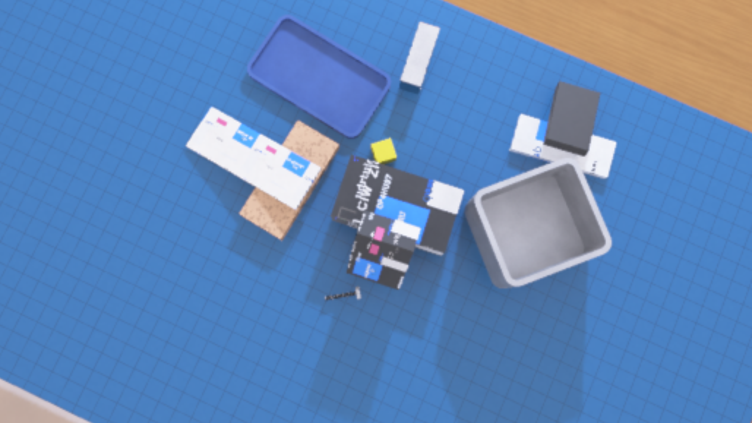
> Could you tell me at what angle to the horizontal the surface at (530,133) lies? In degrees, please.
0°
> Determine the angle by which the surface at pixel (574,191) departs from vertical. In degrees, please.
0°
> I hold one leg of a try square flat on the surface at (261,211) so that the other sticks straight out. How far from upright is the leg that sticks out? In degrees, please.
0°
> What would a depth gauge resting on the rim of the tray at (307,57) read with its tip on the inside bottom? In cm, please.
1 centimeter
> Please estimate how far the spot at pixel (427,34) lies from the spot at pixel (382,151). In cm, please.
15 centimeters
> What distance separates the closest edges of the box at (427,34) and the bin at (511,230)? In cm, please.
14 centimeters
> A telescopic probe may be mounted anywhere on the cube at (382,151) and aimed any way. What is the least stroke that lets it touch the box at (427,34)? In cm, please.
7 centimeters
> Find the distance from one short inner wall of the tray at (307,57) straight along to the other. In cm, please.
15 centimeters
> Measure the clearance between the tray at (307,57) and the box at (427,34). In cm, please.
1 centimeter
